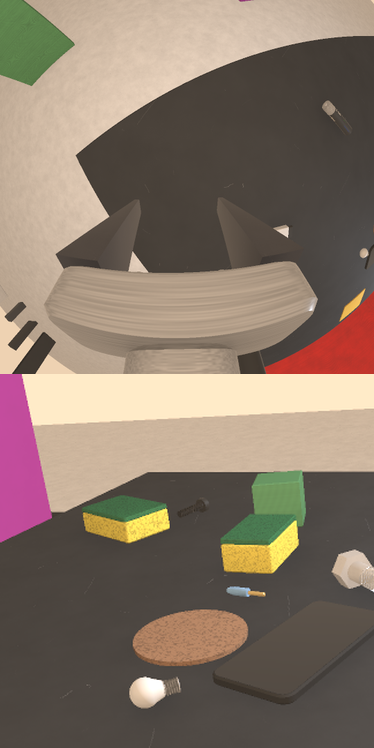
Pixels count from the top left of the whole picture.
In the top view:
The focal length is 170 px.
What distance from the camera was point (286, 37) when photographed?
663 mm

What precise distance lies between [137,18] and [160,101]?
1047 mm

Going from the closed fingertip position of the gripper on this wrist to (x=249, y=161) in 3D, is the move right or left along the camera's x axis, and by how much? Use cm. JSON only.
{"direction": "right", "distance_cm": 8.6}

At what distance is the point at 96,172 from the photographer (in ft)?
0.667

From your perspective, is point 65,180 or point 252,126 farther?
point 65,180

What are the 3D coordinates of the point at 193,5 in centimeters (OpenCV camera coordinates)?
(7.1, -111.1, 62.9)

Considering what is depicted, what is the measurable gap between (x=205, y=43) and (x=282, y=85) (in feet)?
2.633

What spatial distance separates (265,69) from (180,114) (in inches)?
5.48

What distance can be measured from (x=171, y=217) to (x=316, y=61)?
13.50 inches

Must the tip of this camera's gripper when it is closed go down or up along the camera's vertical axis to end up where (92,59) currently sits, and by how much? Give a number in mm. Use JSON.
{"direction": "up", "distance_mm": 754}

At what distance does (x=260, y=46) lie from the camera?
2.253 ft

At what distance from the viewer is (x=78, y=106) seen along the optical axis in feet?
2.422

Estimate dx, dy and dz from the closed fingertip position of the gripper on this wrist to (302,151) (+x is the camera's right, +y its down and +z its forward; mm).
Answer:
(170, -67, 35)

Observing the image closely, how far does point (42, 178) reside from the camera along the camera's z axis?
804 mm

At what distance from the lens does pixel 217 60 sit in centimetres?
70.9

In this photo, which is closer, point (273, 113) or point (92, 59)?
point (273, 113)

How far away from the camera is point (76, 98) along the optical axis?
2.394 feet

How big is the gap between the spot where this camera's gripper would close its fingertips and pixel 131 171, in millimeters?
80

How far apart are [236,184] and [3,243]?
2040 mm

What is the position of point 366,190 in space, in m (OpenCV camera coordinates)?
(0.360, 0.006, 0.211)

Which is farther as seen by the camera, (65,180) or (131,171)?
(65,180)

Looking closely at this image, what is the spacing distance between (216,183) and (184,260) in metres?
0.115

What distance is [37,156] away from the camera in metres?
0.780

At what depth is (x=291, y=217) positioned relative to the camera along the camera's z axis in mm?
216

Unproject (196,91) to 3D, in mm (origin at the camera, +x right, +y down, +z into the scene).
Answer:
(13, -116, 188)
